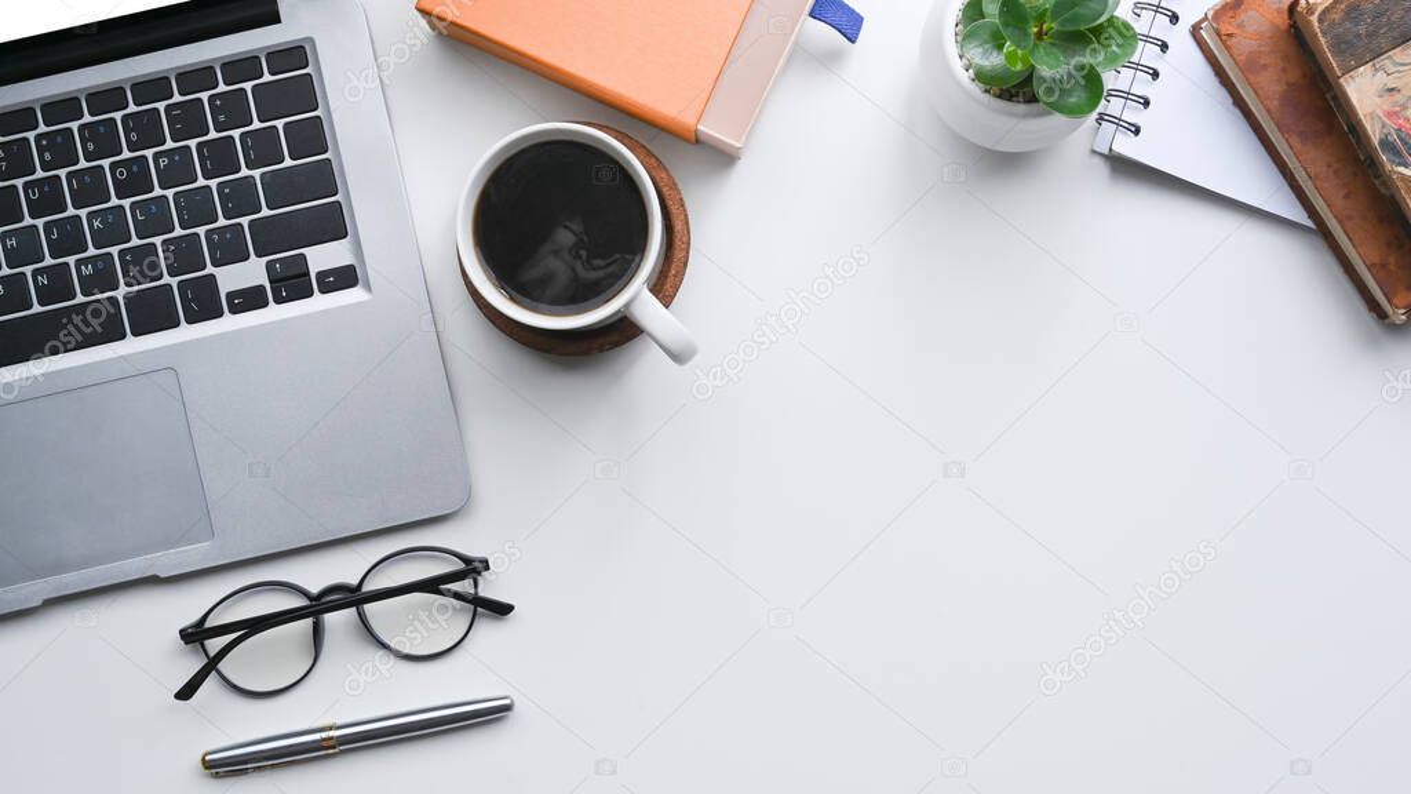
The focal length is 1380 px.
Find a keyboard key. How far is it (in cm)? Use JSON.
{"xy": [298, 229], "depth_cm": 56.7}
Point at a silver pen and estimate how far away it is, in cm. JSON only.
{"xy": [347, 736], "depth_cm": 58.9}
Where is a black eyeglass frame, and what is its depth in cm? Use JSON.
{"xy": [336, 605], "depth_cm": 57.7}
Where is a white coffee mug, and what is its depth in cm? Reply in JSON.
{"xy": [634, 287], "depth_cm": 52.8}
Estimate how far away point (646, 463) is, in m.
0.60
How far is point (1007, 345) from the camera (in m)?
0.61
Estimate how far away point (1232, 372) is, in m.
0.61
